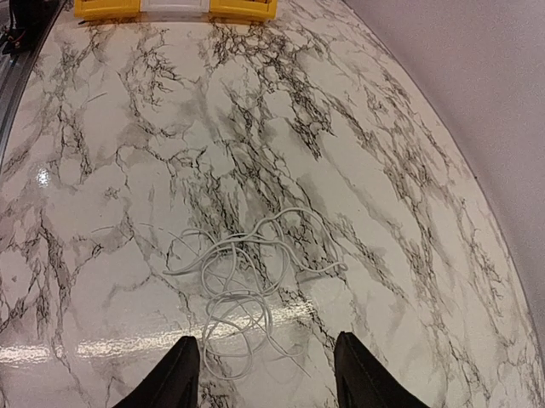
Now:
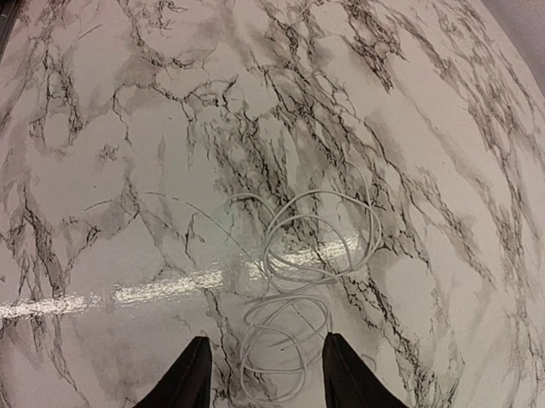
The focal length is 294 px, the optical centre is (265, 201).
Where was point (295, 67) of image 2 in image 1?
[248, 142]
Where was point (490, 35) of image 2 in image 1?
[413, 108]
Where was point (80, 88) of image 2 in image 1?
[89, 142]
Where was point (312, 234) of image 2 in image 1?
[255, 257]
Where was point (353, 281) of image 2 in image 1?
[286, 291]
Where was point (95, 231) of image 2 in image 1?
[99, 247]
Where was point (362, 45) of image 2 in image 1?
[300, 125]
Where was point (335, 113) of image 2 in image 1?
[275, 175]
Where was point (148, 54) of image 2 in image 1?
[143, 124]
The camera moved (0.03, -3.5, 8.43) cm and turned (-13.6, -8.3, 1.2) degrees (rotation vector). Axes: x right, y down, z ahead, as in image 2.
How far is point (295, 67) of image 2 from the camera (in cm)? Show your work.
Match in image 1: (248, 142)
Lens distortion: too large to triangulate
Estimated depth ≈ 22.7 cm
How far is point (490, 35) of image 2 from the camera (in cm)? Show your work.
Match in image 1: (413, 108)
Lens distortion: too large to triangulate
Estimated depth ≈ 29.4 cm
